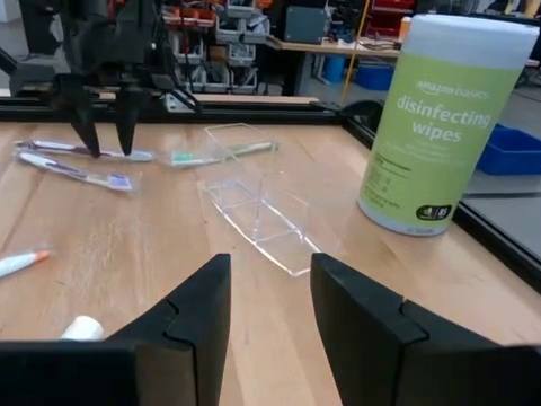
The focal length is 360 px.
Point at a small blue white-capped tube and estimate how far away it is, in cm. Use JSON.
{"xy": [83, 331], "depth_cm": 24.4}
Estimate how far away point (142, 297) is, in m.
0.30
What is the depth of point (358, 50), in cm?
219.3
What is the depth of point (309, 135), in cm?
64.8
